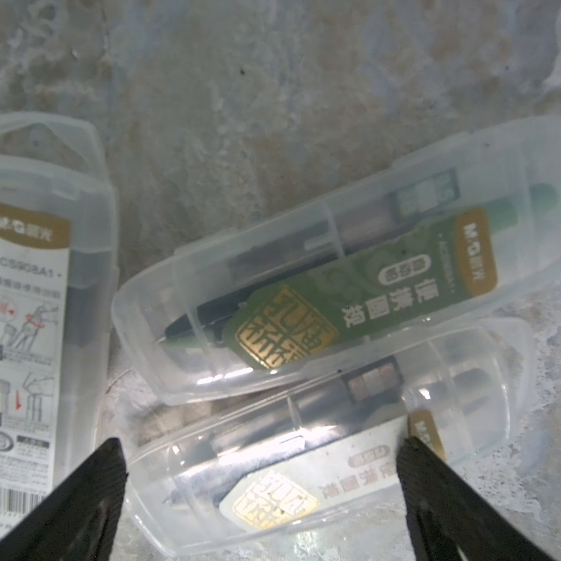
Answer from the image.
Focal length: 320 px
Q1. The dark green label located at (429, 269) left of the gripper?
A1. Nope.

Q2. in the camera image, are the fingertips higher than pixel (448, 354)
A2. Nope.

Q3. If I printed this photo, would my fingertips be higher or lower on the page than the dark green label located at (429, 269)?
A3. Lower.

